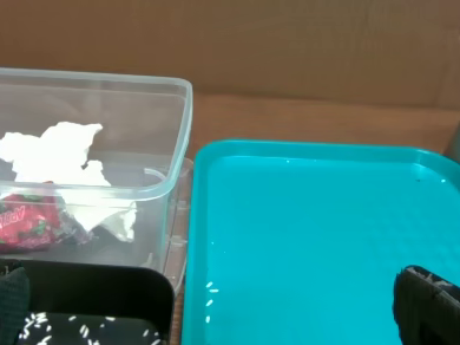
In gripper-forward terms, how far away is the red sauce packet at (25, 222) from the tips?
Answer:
13.1 centimetres.
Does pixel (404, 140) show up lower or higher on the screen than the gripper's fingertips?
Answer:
Higher.
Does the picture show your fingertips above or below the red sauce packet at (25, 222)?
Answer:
Below.
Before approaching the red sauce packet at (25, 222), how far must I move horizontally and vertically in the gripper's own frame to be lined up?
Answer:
12.3 centimetres to the left / 8.3 centimetres down.
